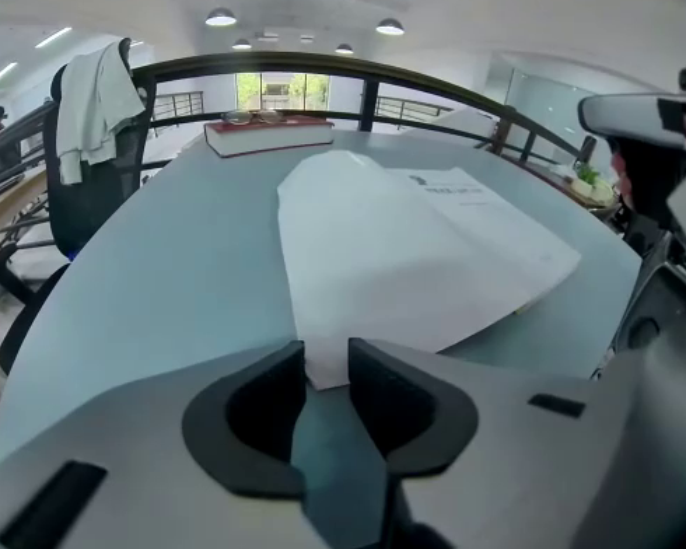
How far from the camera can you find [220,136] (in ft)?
0.958

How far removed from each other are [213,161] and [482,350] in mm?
439

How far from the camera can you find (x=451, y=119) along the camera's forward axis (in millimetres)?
2196

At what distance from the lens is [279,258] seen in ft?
0.542

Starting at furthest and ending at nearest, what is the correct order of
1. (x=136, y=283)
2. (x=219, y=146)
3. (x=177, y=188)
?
(x=219, y=146) > (x=177, y=188) > (x=136, y=283)

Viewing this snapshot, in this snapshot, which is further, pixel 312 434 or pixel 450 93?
pixel 450 93

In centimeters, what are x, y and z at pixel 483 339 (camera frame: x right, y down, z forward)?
(9.8, 4.7, 13.4)

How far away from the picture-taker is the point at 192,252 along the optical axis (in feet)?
0.505

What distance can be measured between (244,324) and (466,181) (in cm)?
38.3

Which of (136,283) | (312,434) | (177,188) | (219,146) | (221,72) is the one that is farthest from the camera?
(221,72)

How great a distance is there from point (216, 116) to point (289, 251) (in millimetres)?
836

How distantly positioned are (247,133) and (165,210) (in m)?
0.234

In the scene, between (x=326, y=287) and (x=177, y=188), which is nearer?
(x=326, y=287)

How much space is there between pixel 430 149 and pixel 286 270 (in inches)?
24.43

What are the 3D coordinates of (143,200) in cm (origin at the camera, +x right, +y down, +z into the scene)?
(-25.7, -8.7, 19.5)

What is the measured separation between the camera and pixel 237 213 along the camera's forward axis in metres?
0.200

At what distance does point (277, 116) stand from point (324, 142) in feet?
0.400

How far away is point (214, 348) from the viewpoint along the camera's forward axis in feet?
0.359

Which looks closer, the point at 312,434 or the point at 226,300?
the point at 312,434

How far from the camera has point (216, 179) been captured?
249mm

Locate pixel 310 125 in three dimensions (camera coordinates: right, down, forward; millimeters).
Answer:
(-70, -329, 393)

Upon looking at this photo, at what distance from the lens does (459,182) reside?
30.2cm

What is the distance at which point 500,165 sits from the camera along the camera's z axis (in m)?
0.580
